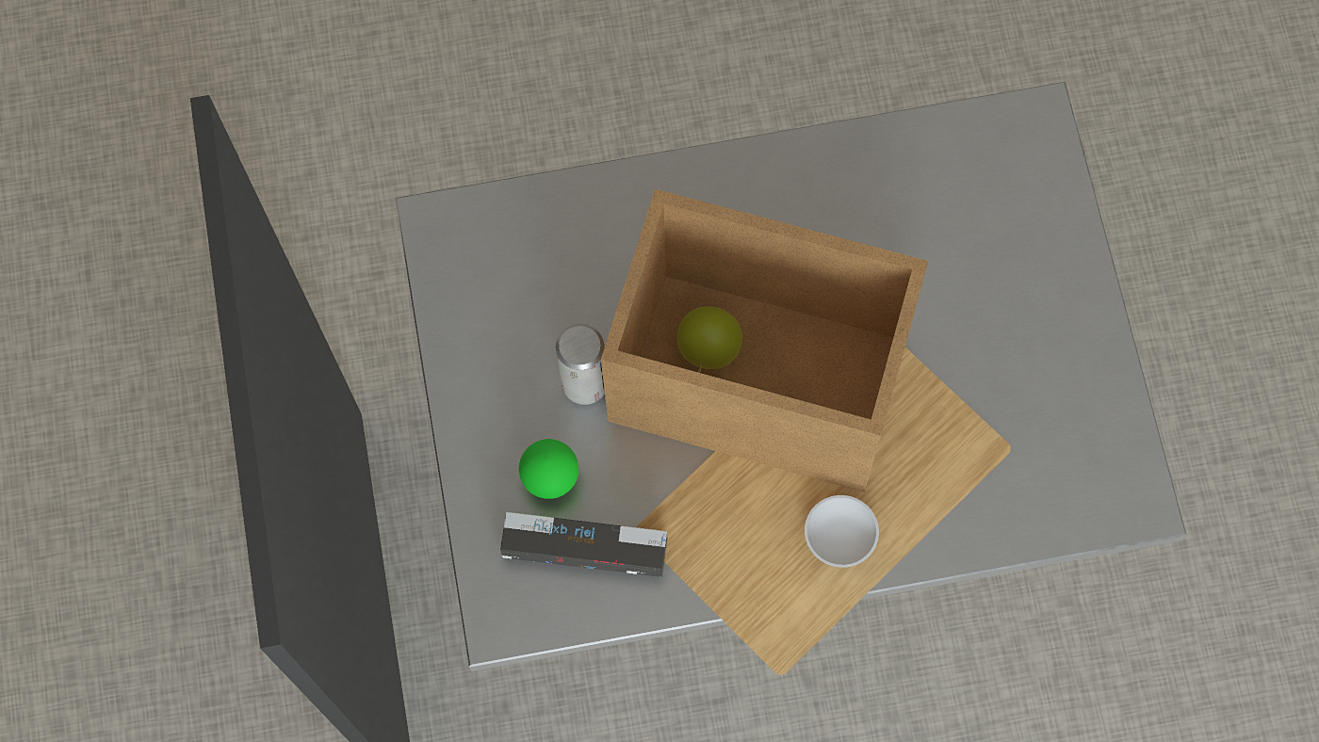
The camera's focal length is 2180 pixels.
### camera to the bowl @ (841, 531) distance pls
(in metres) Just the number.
2.43

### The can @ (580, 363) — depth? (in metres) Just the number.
2.36

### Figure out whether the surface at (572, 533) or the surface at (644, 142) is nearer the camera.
surface at (572, 533)

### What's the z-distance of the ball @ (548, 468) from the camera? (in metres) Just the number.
2.39

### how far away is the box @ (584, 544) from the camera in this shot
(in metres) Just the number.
2.39

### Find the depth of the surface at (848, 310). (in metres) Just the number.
2.46

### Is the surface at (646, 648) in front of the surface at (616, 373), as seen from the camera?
no

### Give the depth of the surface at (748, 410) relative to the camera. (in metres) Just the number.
2.28

